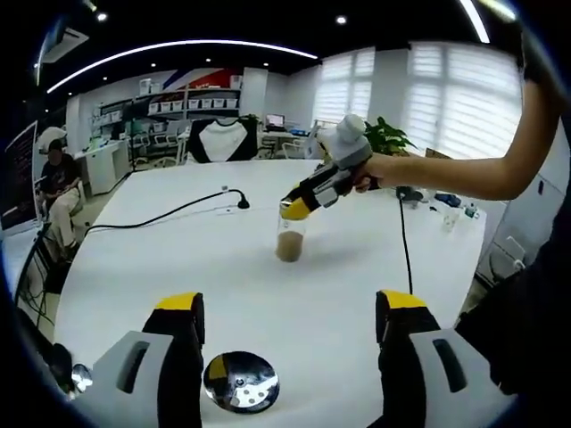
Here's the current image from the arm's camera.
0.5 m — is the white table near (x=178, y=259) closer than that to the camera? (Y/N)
Y.
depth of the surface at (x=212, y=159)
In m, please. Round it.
1.07
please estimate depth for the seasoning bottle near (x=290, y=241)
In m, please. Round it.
0.35
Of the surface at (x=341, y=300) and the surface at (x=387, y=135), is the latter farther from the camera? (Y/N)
Y.
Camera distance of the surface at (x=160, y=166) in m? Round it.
3.15
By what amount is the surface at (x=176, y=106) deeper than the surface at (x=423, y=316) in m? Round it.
3.42
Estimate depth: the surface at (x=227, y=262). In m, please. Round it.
0.35
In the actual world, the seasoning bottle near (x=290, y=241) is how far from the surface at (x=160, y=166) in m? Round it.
4.06
